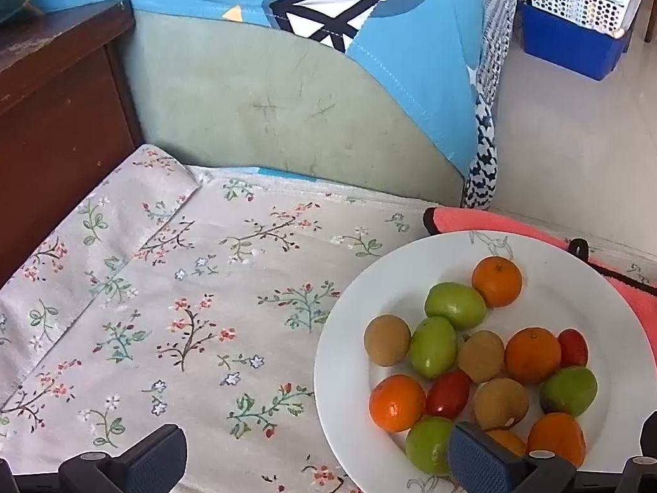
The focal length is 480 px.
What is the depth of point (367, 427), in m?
0.250
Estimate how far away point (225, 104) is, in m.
0.394
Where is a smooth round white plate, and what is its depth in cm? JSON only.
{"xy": [617, 323], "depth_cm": 25.9}
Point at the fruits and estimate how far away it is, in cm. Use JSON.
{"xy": [484, 361], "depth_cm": 24.9}
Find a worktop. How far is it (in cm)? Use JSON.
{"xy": [141, 323], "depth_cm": 31.9}
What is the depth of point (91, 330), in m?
0.320
